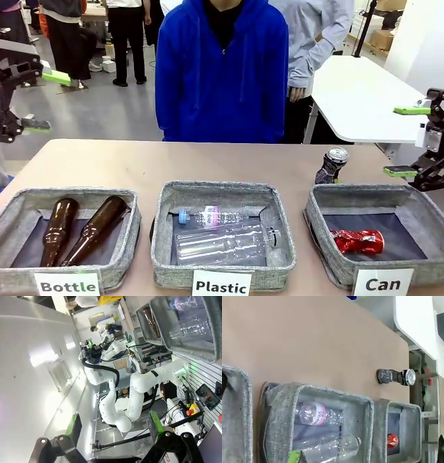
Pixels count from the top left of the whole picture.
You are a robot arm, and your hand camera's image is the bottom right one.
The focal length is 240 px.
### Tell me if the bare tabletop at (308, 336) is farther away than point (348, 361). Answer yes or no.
no

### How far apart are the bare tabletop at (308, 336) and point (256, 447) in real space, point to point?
12.0 in

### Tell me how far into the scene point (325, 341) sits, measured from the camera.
26.2 in

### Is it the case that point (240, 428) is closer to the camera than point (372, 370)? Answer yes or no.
yes

